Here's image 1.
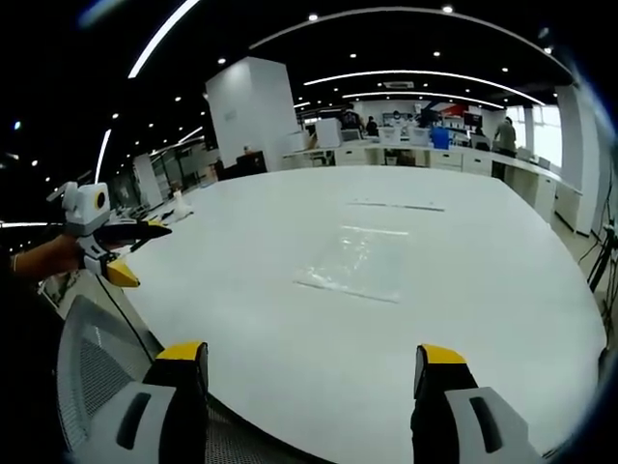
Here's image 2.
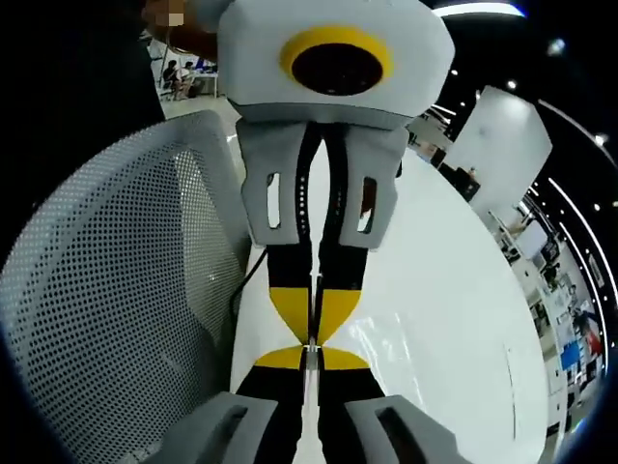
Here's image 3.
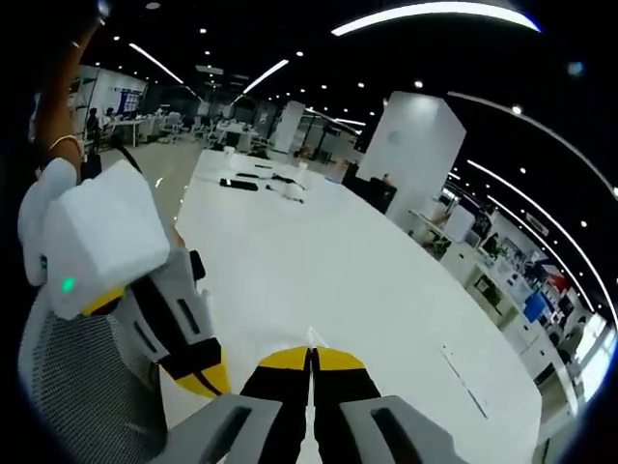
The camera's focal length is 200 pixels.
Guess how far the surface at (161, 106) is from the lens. Along the camera's viewing axis, the surface at (161, 106) is 325.9 cm out.
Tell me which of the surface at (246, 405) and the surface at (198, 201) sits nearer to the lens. Comparing the surface at (246, 405) and the surface at (198, 201), the smaller distance from the camera belongs to the surface at (246, 405).
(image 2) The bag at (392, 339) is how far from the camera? The z-distance from the camera to the bag at (392, 339) is 22.3 cm.
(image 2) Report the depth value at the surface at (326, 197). The photo places the surface at (326, 197) at a depth of 37.8 cm.
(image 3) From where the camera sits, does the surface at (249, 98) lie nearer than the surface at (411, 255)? no
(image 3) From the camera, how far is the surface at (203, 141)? The photo places the surface at (203, 141) at a depth of 380.3 cm.
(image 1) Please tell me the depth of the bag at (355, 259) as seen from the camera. As far as I can tell, the bag at (355, 259) is 36.7 cm from the camera.
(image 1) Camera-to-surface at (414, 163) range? Relative to the camera, the surface at (414, 163) sits at a depth of 373.6 cm.
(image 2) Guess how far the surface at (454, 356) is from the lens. The distance from the camera to the surface at (454, 356) is 23.2 cm.
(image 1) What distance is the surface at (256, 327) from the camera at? The distance between the lens and the surface at (256, 327) is 26.7 cm.
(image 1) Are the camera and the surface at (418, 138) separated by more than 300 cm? no
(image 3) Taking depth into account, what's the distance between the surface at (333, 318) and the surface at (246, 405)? Going straight from the surface at (333, 318) to the surface at (246, 405) covers 36.1 cm.
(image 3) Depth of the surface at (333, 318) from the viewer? From where the picture was taken, the surface at (333, 318) is about 38.7 cm away.
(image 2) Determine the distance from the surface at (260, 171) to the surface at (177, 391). A straight line from the surface at (260, 171) to the surface at (177, 391) would be 17.2 cm long.
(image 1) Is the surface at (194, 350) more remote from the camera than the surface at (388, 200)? no
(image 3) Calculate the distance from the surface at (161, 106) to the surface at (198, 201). A string stretched from the surface at (161, 106) to the surface at (198, 201) would measure 562.7 cm.
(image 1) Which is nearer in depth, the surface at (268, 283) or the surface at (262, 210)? Looking at the surface at (268, 283) and the surface at (262, 210), what sits nearer the lens is the surface at (268, 283).
